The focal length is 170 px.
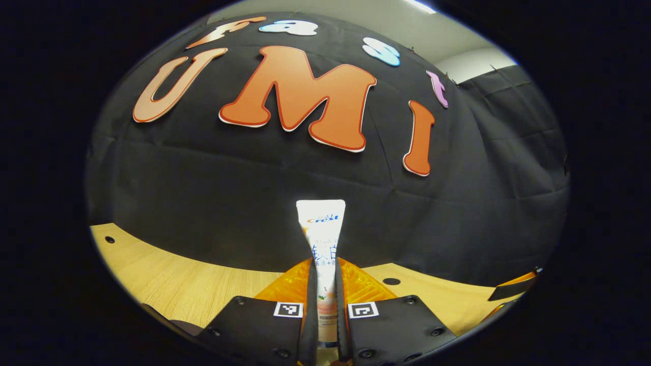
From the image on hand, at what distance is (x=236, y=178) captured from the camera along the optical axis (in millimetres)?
340

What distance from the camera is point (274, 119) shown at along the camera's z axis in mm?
348

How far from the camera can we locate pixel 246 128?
0.325 m

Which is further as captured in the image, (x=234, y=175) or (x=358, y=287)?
(x=234, y=175)

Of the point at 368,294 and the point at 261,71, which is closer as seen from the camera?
the point at 368,294

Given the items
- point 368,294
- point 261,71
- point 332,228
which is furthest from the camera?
point 261,71

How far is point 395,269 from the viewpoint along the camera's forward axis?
57.6 centimetres

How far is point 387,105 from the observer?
46.9cm

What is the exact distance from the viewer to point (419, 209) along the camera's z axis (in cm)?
61.9

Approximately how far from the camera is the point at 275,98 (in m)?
0.334

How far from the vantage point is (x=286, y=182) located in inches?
15.42

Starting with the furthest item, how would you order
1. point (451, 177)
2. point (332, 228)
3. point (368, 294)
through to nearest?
1. point (451, 177)
2. point (332, 228)
3. point (368, 294)

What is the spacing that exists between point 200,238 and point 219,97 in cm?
40.8

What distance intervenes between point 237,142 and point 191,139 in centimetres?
12.4

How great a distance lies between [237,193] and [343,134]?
12.62 inches

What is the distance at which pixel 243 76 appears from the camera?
290 millimetres

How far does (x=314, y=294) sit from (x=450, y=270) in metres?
0.862

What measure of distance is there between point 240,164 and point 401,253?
722 millimetres

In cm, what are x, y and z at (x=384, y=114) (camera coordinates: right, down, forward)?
(19.4, -27.4, 46.6)

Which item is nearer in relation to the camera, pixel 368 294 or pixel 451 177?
pixel 368 294

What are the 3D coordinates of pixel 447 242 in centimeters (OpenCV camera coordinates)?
(65.9, 34.4, 65.1)

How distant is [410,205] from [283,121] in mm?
566

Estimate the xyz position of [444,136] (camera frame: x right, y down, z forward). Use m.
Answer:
(0.620, -0.299, 0.648)
